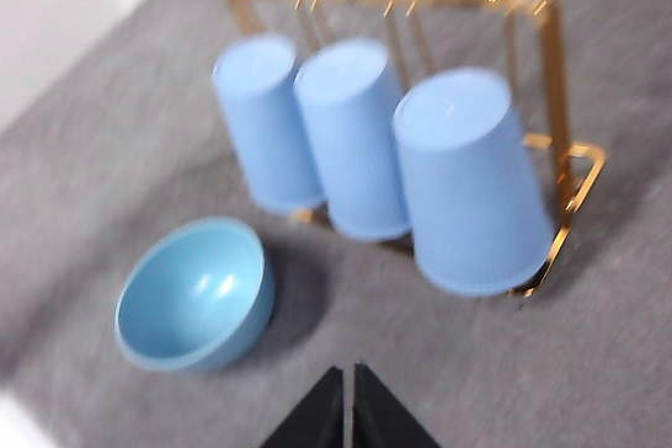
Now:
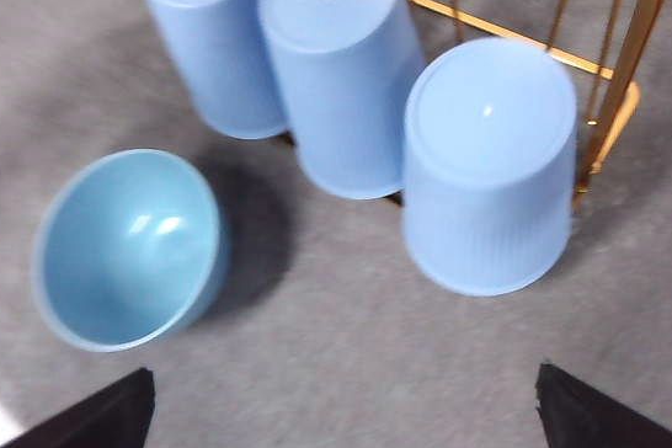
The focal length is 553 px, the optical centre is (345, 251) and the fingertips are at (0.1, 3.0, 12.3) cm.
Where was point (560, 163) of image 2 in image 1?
[506, 128]
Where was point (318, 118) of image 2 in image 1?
[339, 160]
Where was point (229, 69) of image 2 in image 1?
[278, 147]
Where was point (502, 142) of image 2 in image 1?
[462, 119]
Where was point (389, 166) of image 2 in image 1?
[399, 203]
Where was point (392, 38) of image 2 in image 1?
[385, 91]
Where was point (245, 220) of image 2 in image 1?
[288, 284]
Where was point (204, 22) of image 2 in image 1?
[259, 103]
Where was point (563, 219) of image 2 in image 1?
[539, 215]
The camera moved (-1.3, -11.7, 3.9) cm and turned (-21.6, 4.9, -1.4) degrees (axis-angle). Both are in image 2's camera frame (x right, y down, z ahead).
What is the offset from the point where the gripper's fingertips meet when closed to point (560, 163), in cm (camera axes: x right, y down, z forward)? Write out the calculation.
Same point in image 1: (506, 128)
Lens distortion: small
With the camera's turn undone = (506, 128) rotated by (21.6, -4.9, 1.4) degrees = (485, -113)
Disparity in y = -113 - 163 = -276 px
Pixels from centre = -113 - 251 = -364 px
Depth = (focal length · move down - pixels from centre · move ahead) / disparity = (553 · (-11.7) - (-364) · 3.9) / (-276) = (-6470.1 - (-1419.6)) / (-276) = -5050.5 / (-276) = 18.3 cm
Right of the camera = (x - centre x) · depth / focal length = (560 - 345) · 18.3 / 553 = 7.1 cm
Down from the camera = (y - centre y) · depth / focal length = (163 - 251) · 18.3 / 553 = -2.9 cm
From the fingertips = (right, down, depth) - fingertips = (7.1, -2.9, 18.3) - (0.1, 3.0, 12.3) = (7.0, -5.9, 6.0) cm
Would the fingertips close on that exact spot? no
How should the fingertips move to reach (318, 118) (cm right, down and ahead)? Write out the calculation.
Same point in image 1: (339, 160)
Lens distortion: small
With the camera's turn undone = (339, 160) rotated by (21.6, -4.9, 1.4) degrees = (292, -83)
Disparity in y = -83 - 118 = -201 px
Pixels from centre = -83 - 251 = -334 px
Depth = (focal length · move down - pixels from centre · move ahead) / disparity = (553 · (-11.7) - (-334) · 3.9) / (-201) = (-6470.1 - (-1302.6)) / (-201) = -5167.5 / (-201) = 25.7 cm
Right of the camera = (x - centre x) · depth / focal length = (318 - 345) · 25.7 / 553 = -1.3 cm
Down from the camera = (y - centre y) · depth / focal length = (118 - 251) · 25.7 / 553 = -6.2 cm
From the fingertips = (right, down, depth) - fingertips = (-1.3, -6.2, 25.7) - (0.1, 3.0, 12.3) = (-1.4, -9.2, 13.4) cm
Would the fingertips close on that exact spot? no
